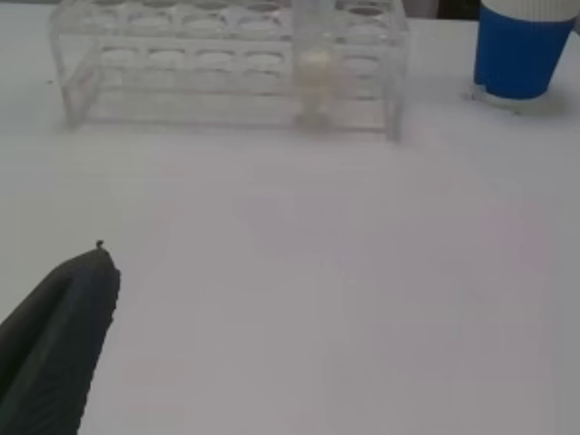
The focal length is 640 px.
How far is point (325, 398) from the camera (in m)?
0.283
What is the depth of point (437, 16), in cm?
118.1
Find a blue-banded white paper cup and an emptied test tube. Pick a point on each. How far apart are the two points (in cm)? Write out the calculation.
Blue-banded white paper cup: pixel (531, 10), depth ≈ 44.2 cm
Emptied test tube: pixel (313, 56), depth ≈ 43.2 cm
Gap across the image ≈ 15.6 cm
Depth gap = 44.2 − 43.2 = 1.0 cm
Straight-line distance = √(gap across the image² + depth gap²) = √(15.6² + 1.0²) = 15.6 cm
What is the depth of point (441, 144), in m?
0.451
